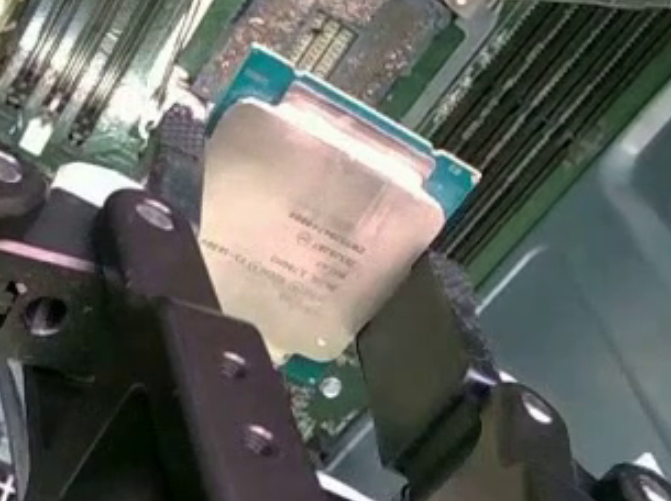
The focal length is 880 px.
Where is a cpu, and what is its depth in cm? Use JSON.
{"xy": [309, 227], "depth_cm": 14.7}
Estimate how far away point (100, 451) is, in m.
0.09
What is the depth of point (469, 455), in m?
0.12
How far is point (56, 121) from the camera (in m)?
0.25
